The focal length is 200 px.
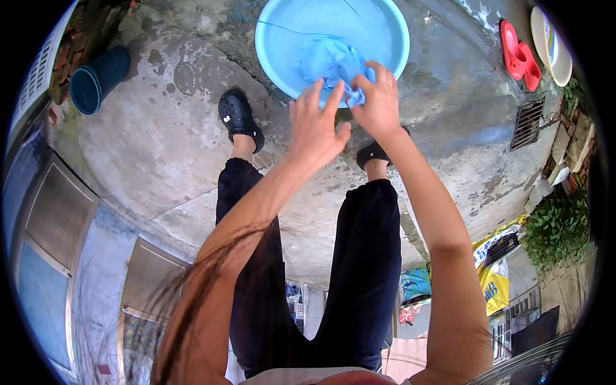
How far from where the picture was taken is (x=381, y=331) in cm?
38.3

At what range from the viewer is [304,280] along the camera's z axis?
3.158 meters

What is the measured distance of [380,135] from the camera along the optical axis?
0.293 m

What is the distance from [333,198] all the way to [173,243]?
6.082ft

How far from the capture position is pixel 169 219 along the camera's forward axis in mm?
1462

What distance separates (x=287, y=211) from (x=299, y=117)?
971mm

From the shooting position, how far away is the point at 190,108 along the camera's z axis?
61.8 cm

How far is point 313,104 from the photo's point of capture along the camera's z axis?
28.7 cm

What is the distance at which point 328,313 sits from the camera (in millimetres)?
518

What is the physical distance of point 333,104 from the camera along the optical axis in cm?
28.1

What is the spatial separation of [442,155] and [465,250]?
747 millimetres

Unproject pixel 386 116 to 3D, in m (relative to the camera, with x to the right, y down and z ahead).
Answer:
(0.134, -0.131, 0.281)

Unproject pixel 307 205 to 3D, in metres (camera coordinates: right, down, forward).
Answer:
(0.022, 0.051, 1.171)

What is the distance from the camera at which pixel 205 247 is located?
26.2cm

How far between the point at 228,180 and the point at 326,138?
13.57 inches

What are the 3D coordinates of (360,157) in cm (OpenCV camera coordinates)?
(24.6, -16.9, 82.5)

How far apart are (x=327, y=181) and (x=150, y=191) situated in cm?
119.9
